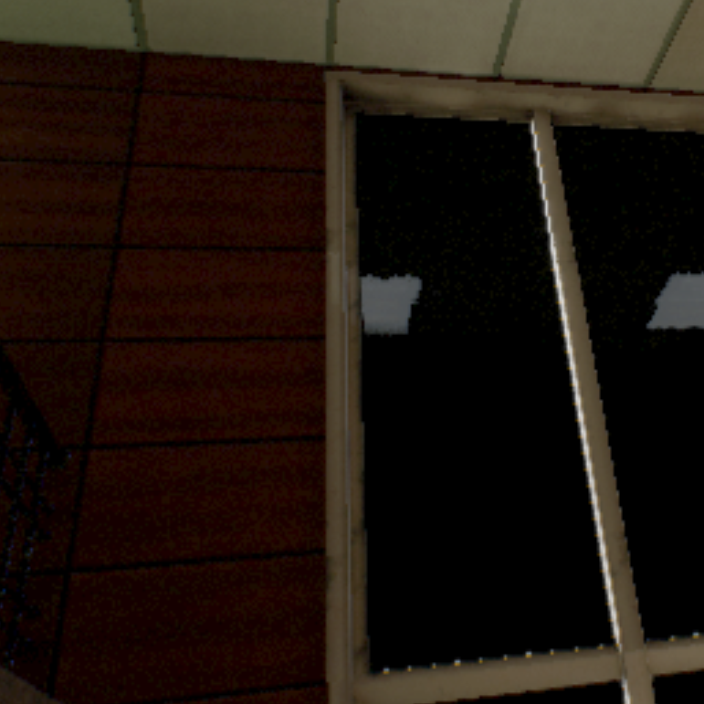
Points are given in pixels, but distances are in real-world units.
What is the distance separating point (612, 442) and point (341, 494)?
140 centimetres

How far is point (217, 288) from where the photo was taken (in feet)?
14.7

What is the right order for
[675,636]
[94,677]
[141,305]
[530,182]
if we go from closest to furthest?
[94,677] < [675,636] < [141,305] < [530,182]

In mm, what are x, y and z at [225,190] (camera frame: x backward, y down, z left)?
(-4733, -862, 617)

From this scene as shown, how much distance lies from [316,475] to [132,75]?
2490 mm

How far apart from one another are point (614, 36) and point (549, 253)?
4.54 feet

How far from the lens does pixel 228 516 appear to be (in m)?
4.01

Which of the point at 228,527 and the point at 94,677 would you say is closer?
the point at 94,677

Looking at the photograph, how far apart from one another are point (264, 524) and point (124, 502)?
57 cm

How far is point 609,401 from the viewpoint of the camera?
14.8ft

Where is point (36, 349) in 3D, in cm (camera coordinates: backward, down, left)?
(-430, -5, 133)

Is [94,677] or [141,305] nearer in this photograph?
[94,677]

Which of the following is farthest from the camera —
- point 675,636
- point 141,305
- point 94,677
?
point 141,305

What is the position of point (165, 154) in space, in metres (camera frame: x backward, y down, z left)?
(-4.81, -1.06, 0.93)

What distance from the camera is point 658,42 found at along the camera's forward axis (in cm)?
489

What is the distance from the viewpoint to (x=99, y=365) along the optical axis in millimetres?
4282

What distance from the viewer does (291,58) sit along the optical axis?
511 cm

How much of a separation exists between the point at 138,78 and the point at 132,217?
36.5 inches

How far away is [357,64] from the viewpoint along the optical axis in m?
5.14

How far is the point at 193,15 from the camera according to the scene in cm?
483

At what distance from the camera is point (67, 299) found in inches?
174

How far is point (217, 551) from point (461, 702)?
3.92 ft
